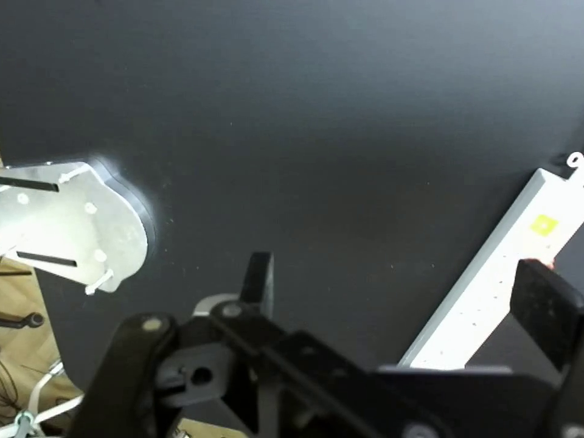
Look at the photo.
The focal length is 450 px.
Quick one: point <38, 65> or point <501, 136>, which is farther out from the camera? point <38, 65>
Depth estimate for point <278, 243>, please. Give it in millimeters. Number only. 545
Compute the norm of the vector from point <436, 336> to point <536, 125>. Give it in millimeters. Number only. 247
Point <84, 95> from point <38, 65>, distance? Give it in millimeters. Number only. 63
